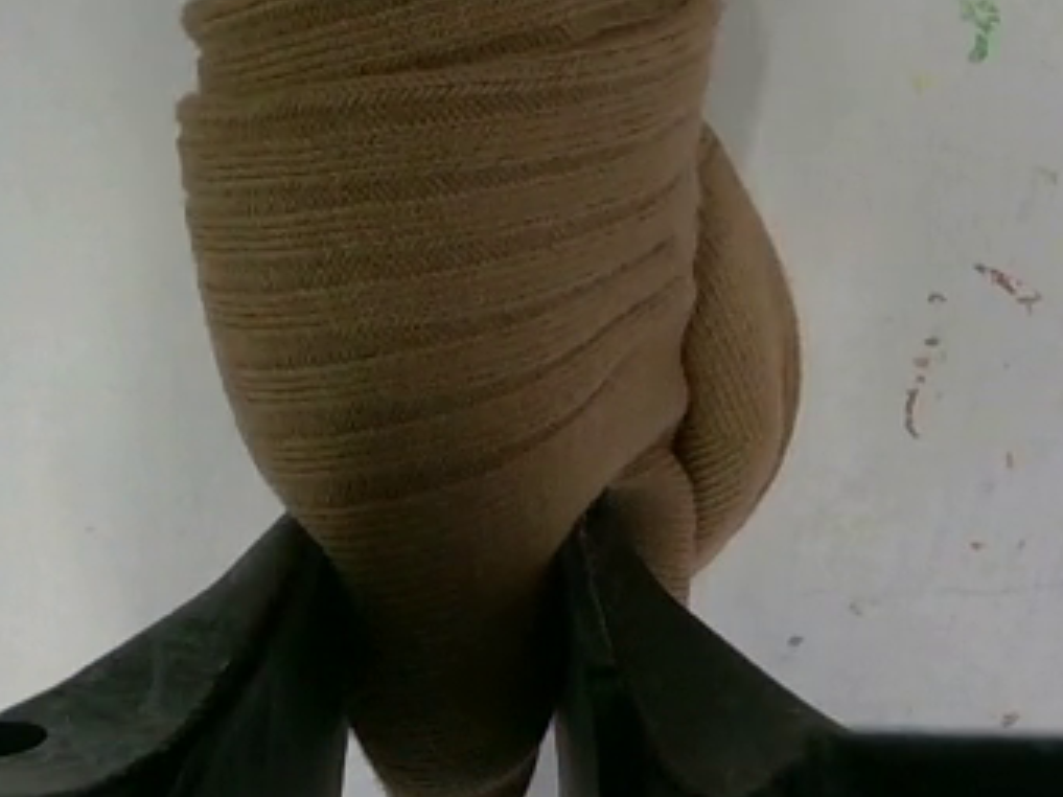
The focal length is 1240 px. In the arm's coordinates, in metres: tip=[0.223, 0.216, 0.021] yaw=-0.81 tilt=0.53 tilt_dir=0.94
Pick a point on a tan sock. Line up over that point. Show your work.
Tan sock: pixel (459, 240)
Going straight down, the gripper lands at: (454, 510)
Offset right in the image ≈ 0.005 m
Offset up in the image ≈ 0.043 m
Image right, in the arm's axes = (cos(yaw), sin(yaw)) = (cos(-0.81), sin(-0.81)) = (0.689, -0.724)
Image up, in the arm's axes = (-sin(yaw), cos(yaw)) = (0.724, 0.689)
Move = offset right × image right + offset up × image up = 0.005 × (0.689, -0.724) + 0.043 × (0.724, 0.689) = (0.035, 0.026) m
Target = tip + move = (0.223, 0.216) + (0.035, 0.026) = (0.258, 0.242) m
Distance to move = √(0.035² + 0.026²) = 0.044 m
Lined up to begin with (within 0.02 m)? 0.044 ≥ 0.02, so no
